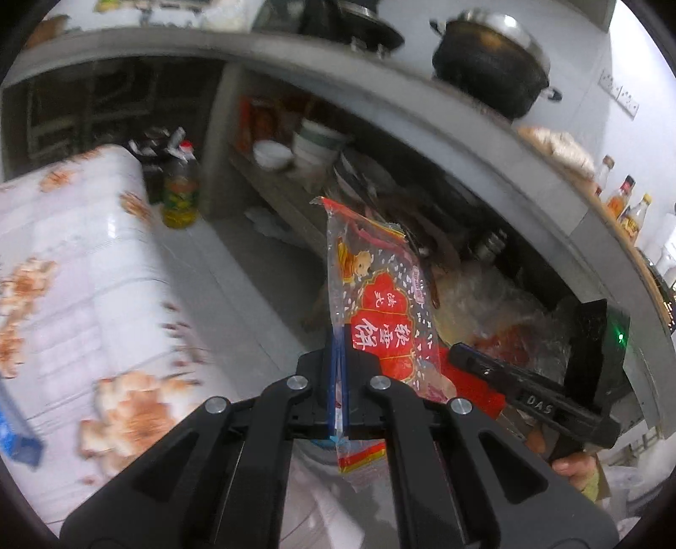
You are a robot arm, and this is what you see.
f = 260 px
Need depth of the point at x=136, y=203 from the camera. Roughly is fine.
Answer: ~12 inches
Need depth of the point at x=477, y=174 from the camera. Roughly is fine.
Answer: ~13 inches
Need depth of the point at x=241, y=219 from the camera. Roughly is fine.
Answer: ~43 inches
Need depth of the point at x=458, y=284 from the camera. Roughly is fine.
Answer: ~20 inches
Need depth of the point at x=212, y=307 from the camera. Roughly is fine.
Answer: ~29 inches
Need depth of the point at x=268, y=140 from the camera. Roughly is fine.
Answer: ~31 inches
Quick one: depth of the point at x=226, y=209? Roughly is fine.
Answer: ~40 inches
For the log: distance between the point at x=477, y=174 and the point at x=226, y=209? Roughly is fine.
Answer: ~39 inches
